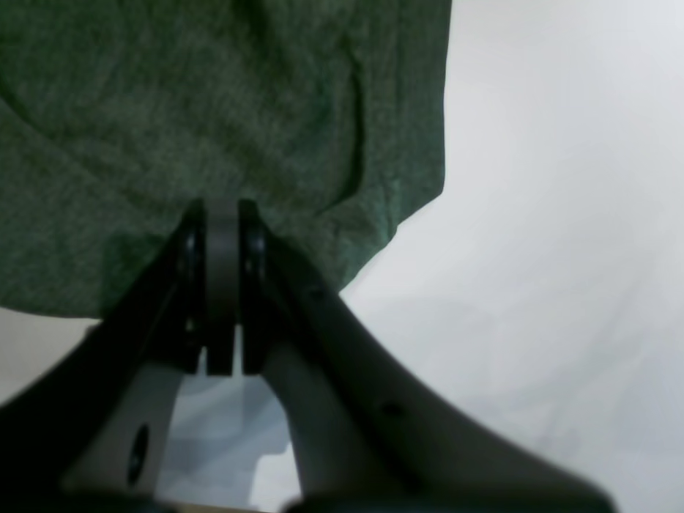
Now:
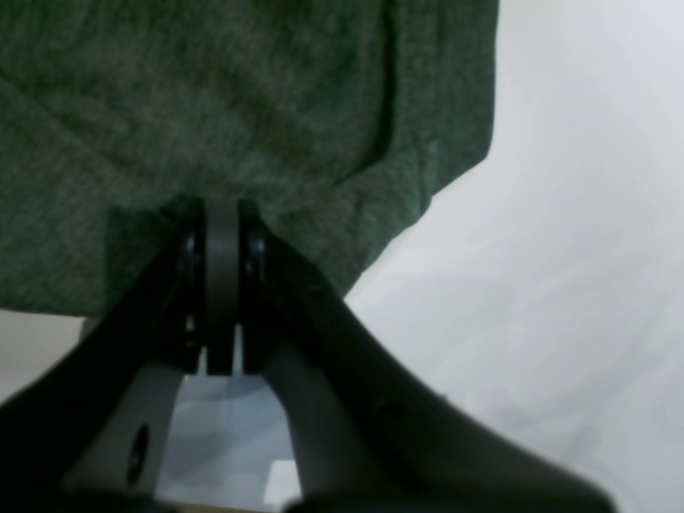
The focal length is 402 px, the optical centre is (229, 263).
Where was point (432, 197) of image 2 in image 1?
[398, 225]
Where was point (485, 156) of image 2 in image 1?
[440, 192]
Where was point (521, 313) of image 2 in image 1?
[479, 333]
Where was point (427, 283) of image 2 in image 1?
[395, 305]
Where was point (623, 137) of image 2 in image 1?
[561, 182]
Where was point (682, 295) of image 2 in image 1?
[622, 320]
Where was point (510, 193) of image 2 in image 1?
[465, 228]
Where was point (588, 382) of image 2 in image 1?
[542, 397]
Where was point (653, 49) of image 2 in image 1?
[584, 109]
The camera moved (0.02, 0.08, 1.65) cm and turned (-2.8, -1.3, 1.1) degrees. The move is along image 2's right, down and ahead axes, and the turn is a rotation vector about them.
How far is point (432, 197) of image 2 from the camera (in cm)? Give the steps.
In image 1: (398, 225)
Lens distortion: small
Corrected for the turn = (398, 225) rotated by (2.8, 1.3, -1.1) degrees = (409, 201)
Disparity in x = 409 - 432 = -23 px
Pixels from centre = 409 - 229 = 180 px
Depth = (focal length × move right - pixels from centre × move ahead) / disparity = (402 × 0.02 - 180 × 1.65) / (-23) = (8.04 - 297) / (-23) = -288.96 / (-23) = 12.6 cm
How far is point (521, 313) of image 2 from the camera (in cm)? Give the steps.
In image 1: (479, 333)
Lens distortion: small
Corrected for the turn = (479, 333) rotated by (2.8, 1.3, -1.1) degrees = (491, 309)
Disparity in x = 491 - 521 = -30 px
Pixels from centre = 491 - 229 = 262 px
Depth = (focal length × move right - pixels from centre × move ahead) / disparity = (402 × 0.02 - 262 × 1.65) / (-30) = (8.04 - 432.3) / (-30) = -424.26 / (-30) = 14.1 cm
